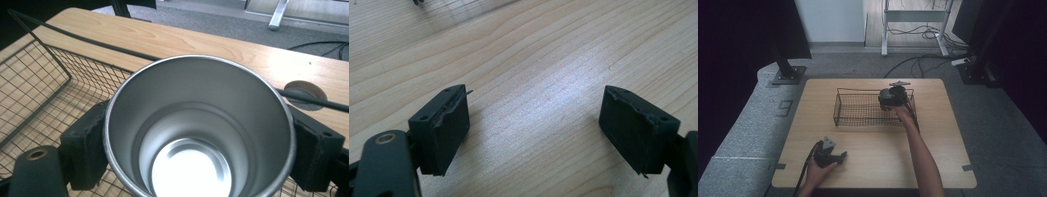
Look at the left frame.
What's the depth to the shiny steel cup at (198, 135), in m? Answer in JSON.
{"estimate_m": 0.118}
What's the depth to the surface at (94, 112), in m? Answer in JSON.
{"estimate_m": 0.078}
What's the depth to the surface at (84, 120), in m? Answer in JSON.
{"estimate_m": 0.071}
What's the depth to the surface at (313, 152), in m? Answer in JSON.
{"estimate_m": 0.063}
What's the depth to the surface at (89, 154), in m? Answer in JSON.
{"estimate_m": 0.066}
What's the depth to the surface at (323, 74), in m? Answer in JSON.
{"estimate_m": 0.249}
